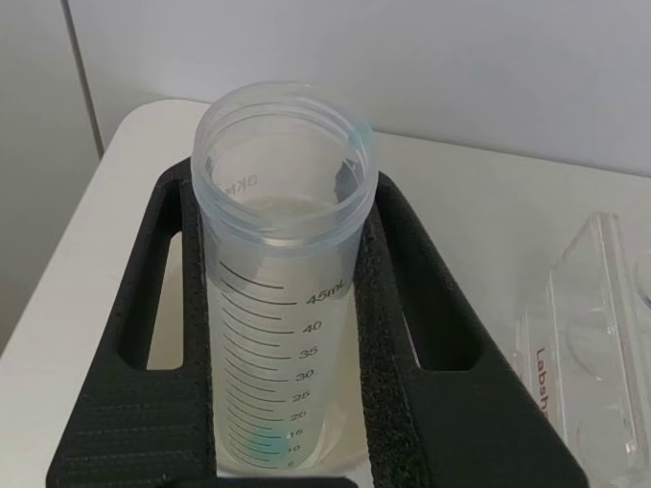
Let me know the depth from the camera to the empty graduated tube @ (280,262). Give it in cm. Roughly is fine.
11 centimeters.

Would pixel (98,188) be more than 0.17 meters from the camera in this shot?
Yes.

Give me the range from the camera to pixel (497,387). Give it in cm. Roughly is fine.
8 centimeters.

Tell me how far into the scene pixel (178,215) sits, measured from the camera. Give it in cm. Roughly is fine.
12 centimeters.

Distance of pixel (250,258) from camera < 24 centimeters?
Yes.

